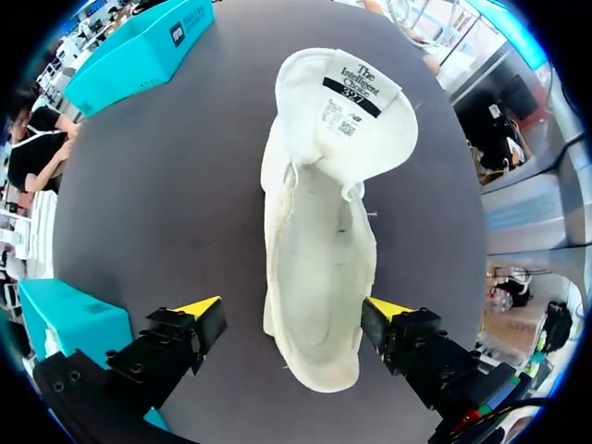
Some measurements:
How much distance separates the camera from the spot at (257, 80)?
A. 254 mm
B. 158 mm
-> A
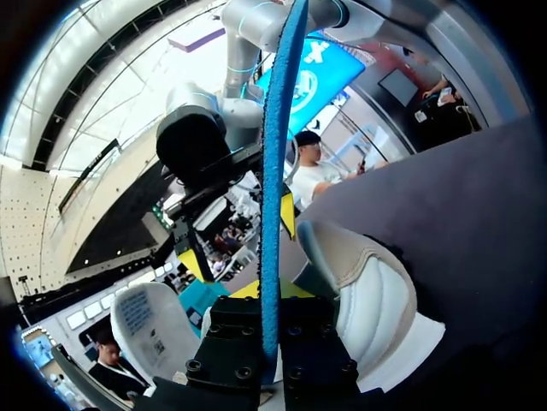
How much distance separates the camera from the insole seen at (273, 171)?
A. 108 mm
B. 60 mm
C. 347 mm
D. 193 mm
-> B
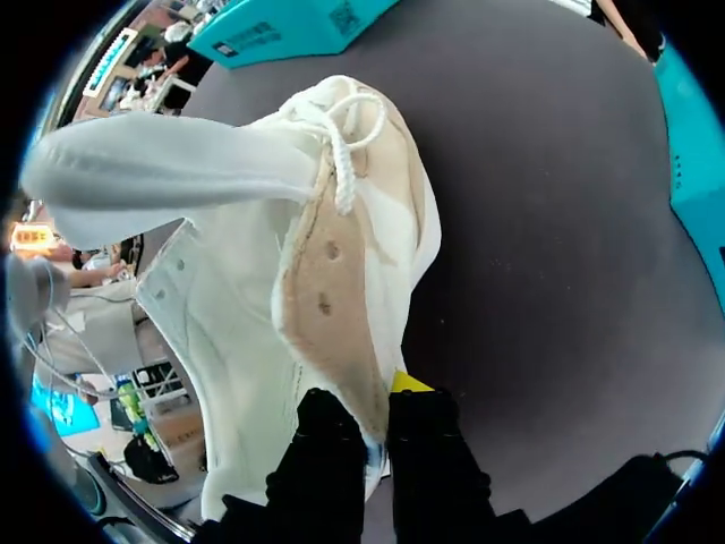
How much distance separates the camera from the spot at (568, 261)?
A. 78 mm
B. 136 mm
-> B
